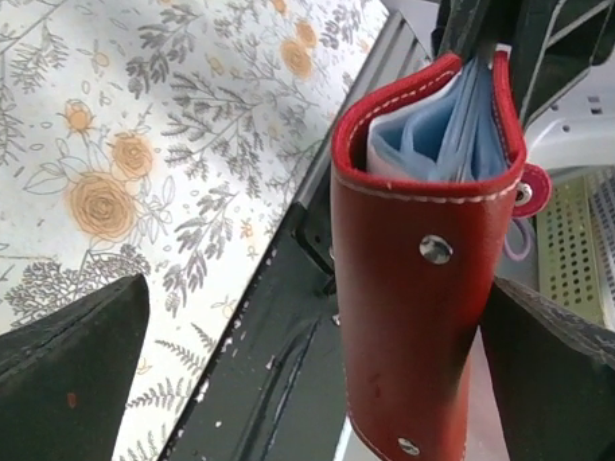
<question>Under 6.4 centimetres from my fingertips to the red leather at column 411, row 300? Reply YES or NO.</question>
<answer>YES</answer>
